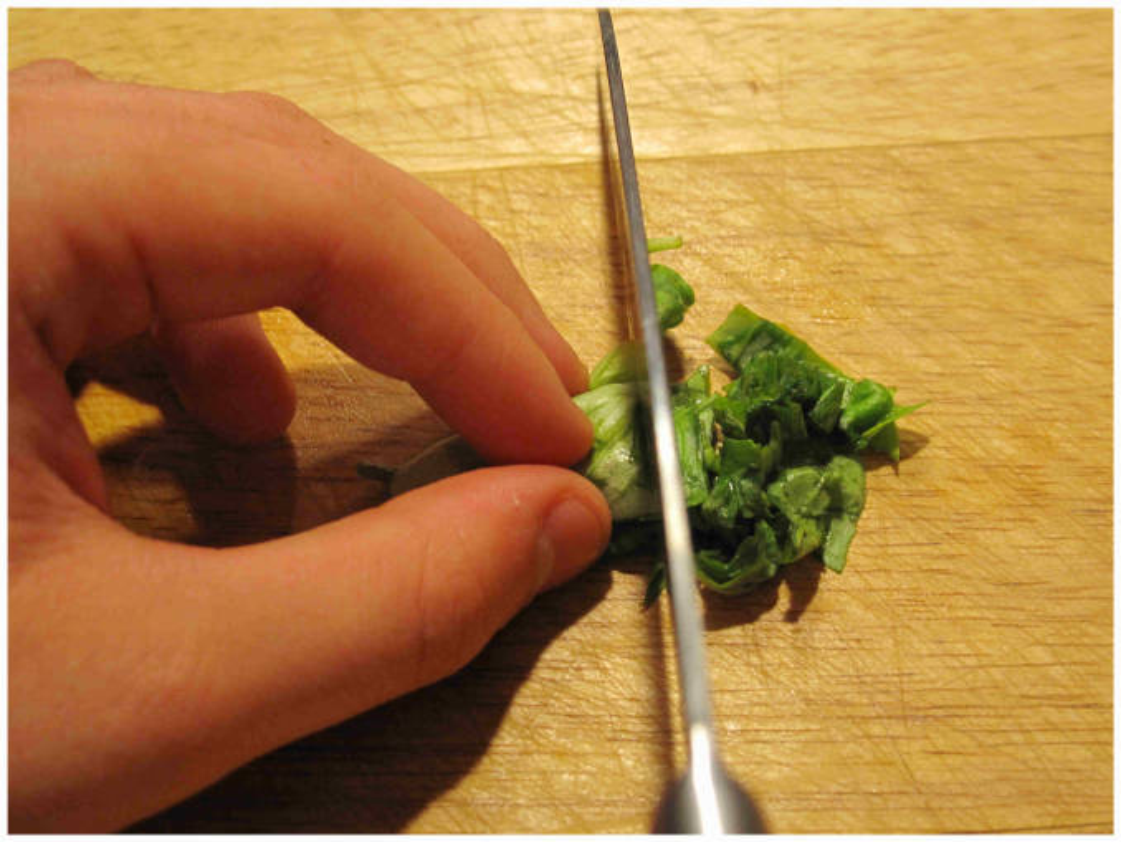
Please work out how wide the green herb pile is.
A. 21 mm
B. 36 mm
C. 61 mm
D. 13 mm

C

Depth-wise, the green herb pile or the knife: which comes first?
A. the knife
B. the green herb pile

A

